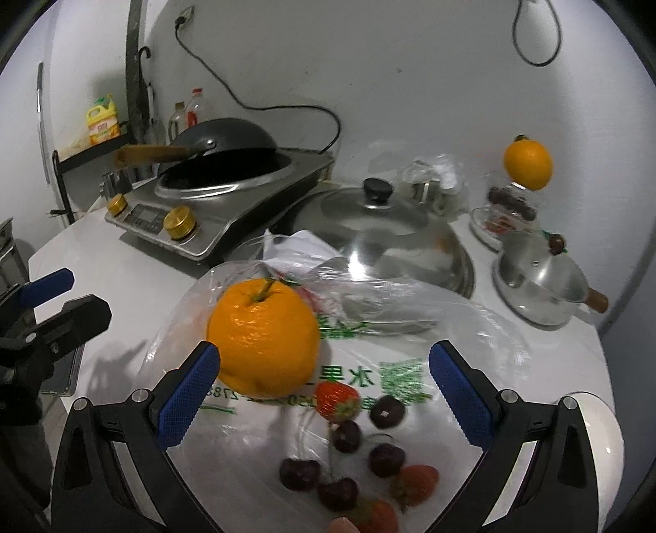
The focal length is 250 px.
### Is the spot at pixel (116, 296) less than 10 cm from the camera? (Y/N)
N.

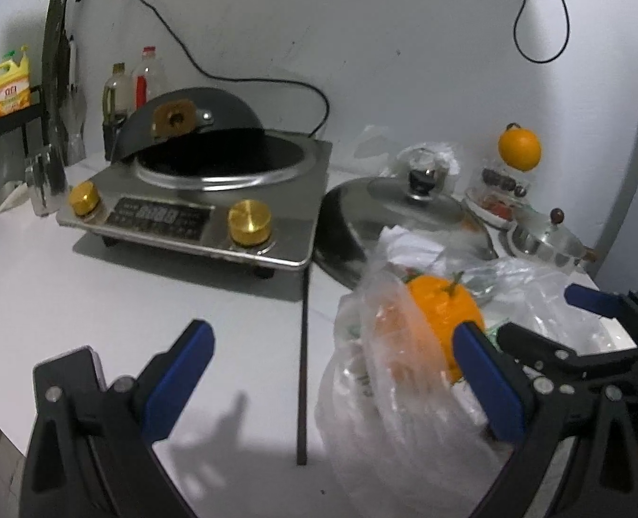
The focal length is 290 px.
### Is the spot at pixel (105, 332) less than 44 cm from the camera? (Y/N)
Y.

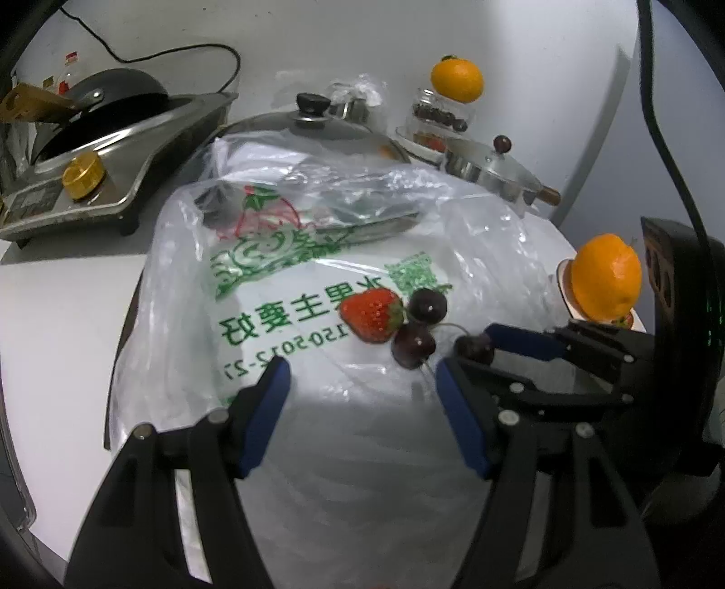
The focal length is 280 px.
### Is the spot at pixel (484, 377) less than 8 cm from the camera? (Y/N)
N.

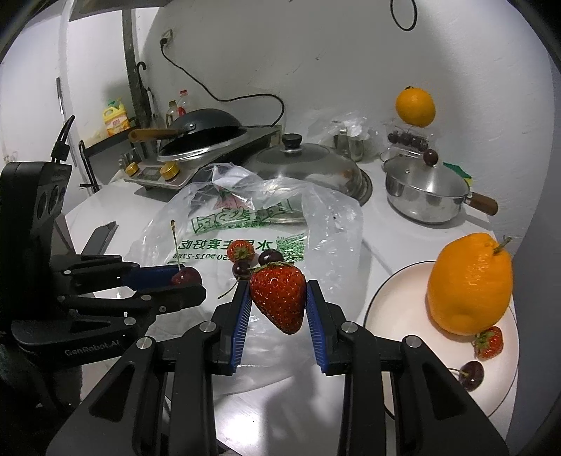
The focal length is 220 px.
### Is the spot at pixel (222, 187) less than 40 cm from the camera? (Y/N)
Y.

